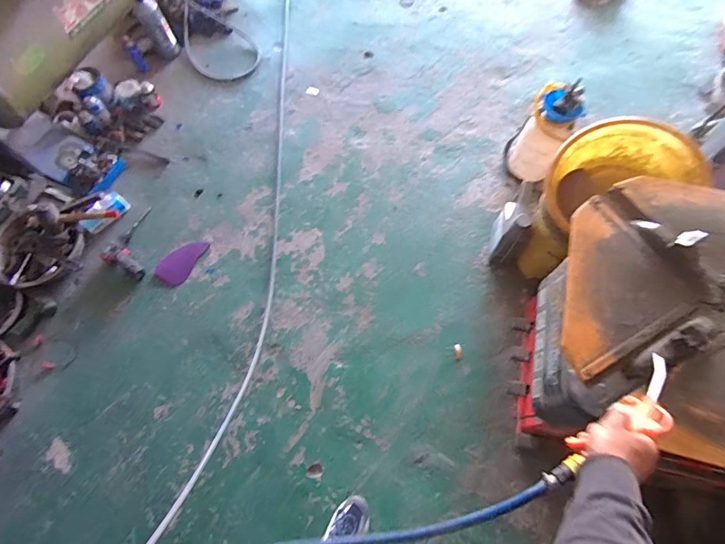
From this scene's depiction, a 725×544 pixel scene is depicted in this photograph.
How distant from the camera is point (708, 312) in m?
0.75

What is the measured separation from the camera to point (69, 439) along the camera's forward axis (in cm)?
136.0

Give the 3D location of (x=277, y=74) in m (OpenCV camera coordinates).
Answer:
(-0.427, -0.992, 2.000)

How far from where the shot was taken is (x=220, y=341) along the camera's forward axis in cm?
147.1

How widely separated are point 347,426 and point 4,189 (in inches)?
65.04

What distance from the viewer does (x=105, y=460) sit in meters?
1.32

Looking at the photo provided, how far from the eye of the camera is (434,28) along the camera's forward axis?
2.17m

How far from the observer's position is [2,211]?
1.56 meters

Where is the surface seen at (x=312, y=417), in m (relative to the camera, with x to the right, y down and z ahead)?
(-0.170, 0.490, 1.343)

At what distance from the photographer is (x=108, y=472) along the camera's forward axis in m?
1.31

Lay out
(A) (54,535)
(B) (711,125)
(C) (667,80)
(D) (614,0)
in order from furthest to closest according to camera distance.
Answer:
(D) (614,0) > (C) (667,80) > (B) (711,125) > (A) (54,535)

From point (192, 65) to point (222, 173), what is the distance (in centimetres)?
68.8

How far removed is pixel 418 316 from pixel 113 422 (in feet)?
3.70

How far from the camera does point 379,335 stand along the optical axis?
1.45m

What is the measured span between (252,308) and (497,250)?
3.054ft

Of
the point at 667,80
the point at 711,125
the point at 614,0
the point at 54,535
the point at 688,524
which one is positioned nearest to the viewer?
the point at 688,524

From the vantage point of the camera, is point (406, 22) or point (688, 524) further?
point (406, 22)

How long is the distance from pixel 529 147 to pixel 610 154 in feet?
1.26

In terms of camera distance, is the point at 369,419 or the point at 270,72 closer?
the point at 369,419

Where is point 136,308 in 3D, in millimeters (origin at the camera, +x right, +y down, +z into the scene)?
(-875, 141, 1540)

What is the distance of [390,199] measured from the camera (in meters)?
1.70

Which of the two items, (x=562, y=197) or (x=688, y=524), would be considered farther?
(x=562, y=197)

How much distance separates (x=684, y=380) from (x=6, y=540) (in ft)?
6.08
